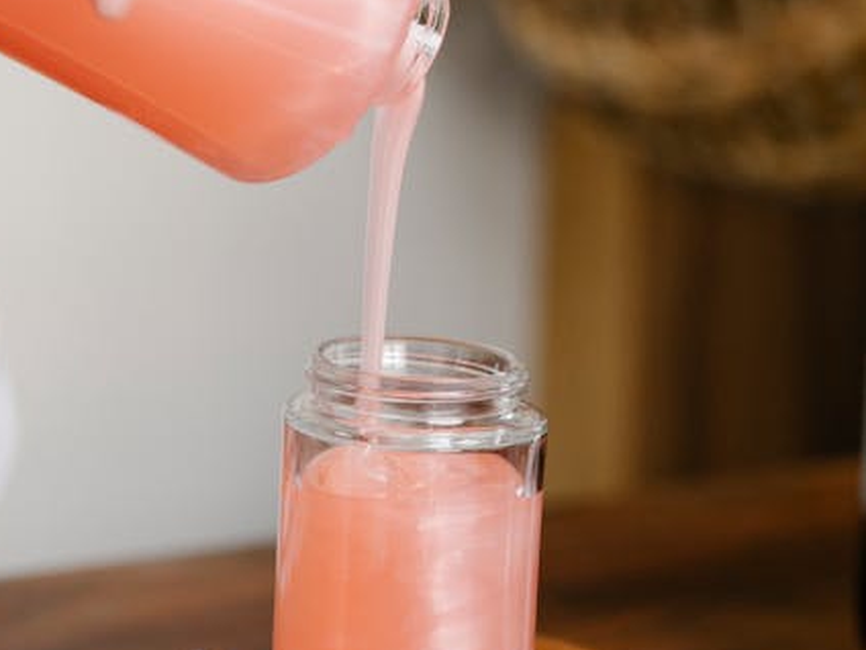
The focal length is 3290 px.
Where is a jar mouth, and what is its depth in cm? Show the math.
Position in the image: (421, 387)
Edges: (309, 379), (527, 393)
Apparent size = √((527 − 309)² + (393 − 379)²) = 218 px
Actual size ≈ 5.5 cm
Distance = focal length × actual size / apparent size = 3290 × 5.5 / 218 = 83.0 cm
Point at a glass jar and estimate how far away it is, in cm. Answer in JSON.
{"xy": [407, 571], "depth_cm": 80.9}
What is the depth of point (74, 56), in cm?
78.1
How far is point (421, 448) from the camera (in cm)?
82.0
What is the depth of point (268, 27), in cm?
77.5
